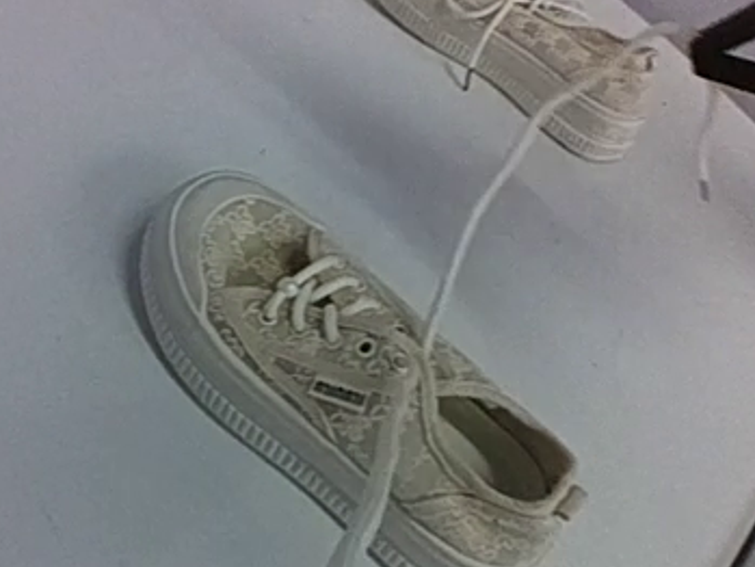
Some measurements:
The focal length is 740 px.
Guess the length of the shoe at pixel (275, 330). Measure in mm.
234 mm
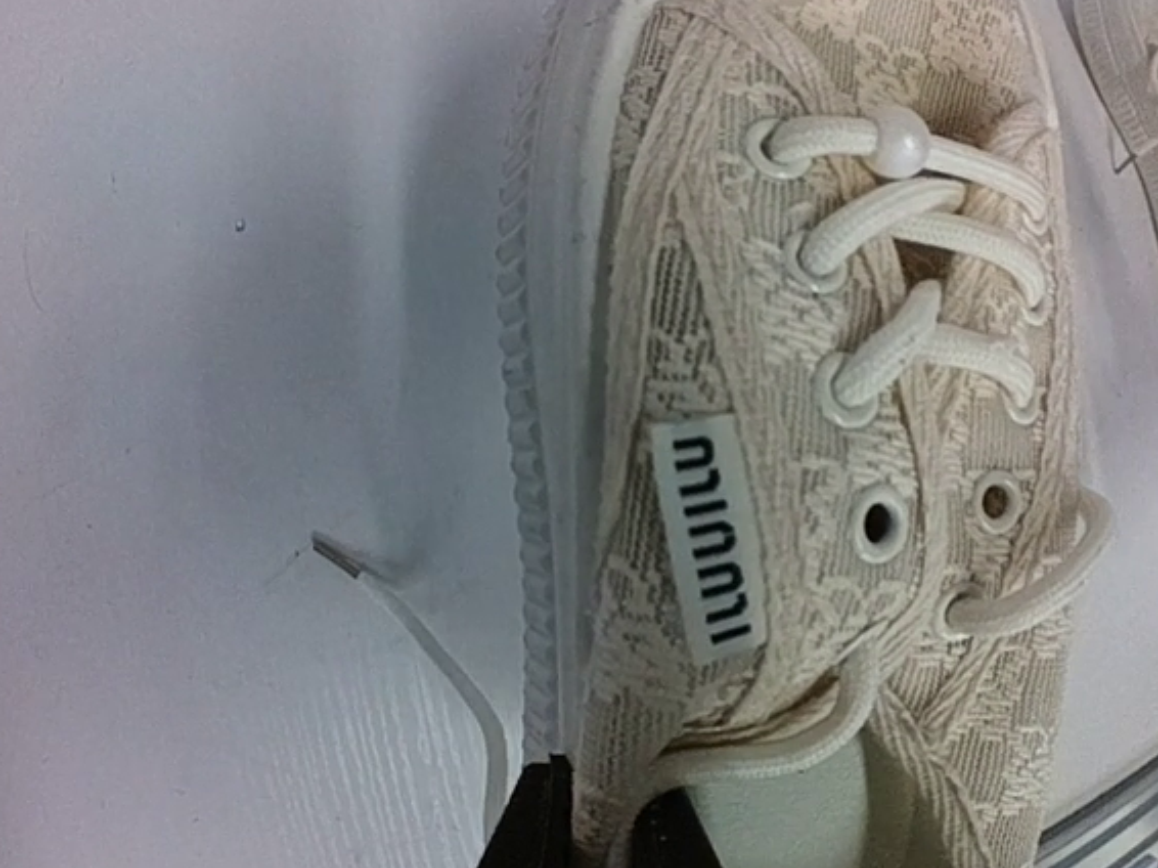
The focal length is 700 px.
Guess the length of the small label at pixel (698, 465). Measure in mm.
25 mm
